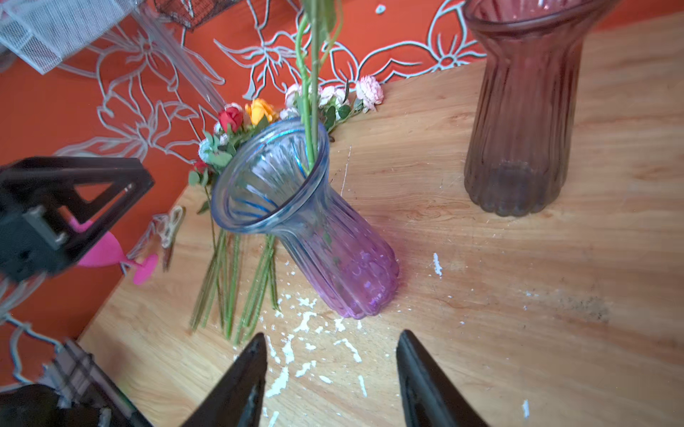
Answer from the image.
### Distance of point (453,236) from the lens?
~31.4 cm

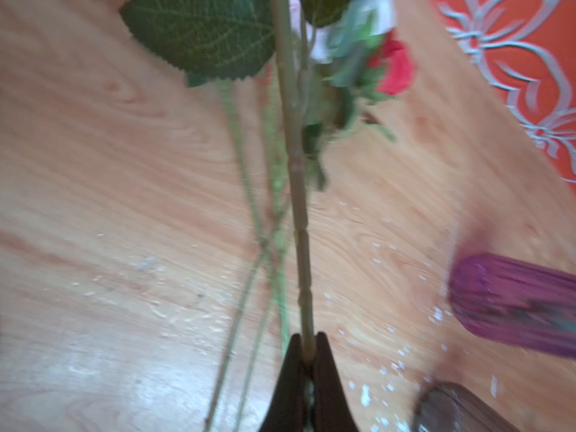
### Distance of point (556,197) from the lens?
~46.0 cm

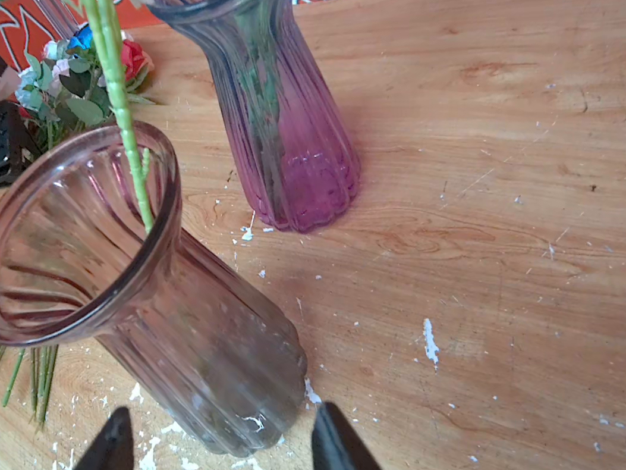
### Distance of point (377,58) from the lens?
~47.7 cm

